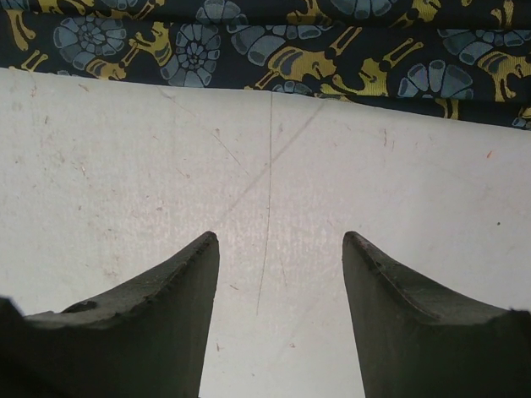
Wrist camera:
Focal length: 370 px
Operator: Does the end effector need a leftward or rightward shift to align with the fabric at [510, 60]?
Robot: right
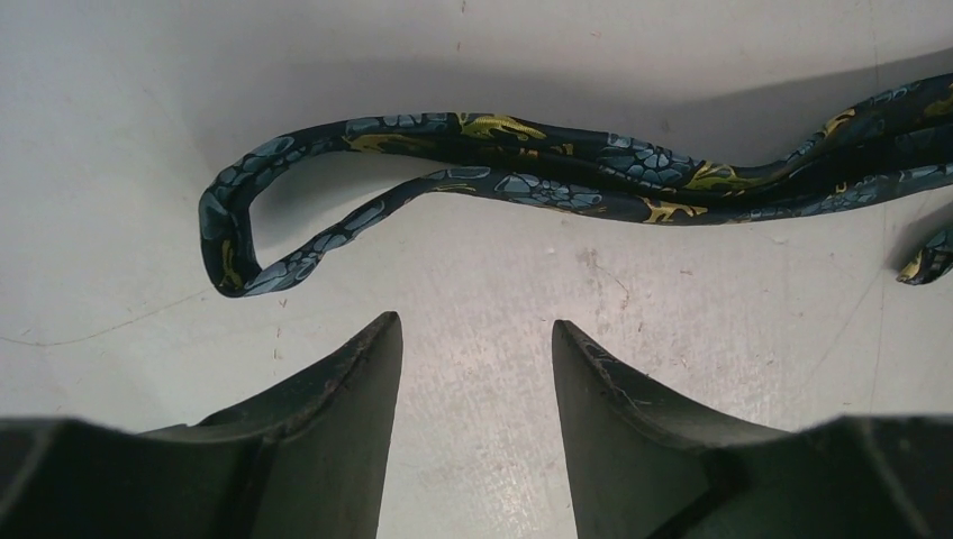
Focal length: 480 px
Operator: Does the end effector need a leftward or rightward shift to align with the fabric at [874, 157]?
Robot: right
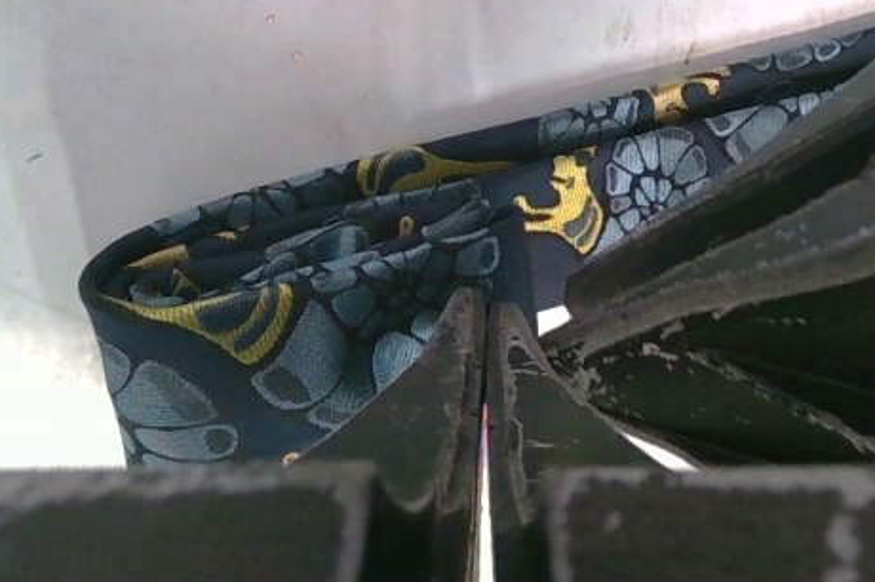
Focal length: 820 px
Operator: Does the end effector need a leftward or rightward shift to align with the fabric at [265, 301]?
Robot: left
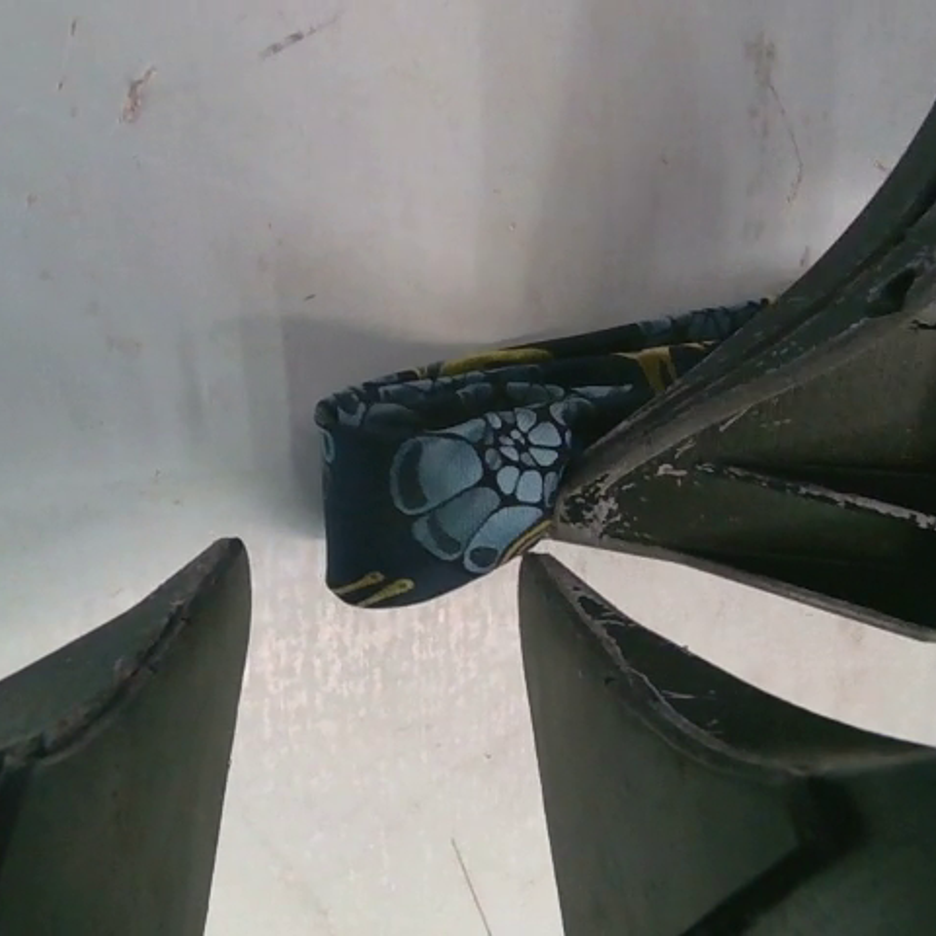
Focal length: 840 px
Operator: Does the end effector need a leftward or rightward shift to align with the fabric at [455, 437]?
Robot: right
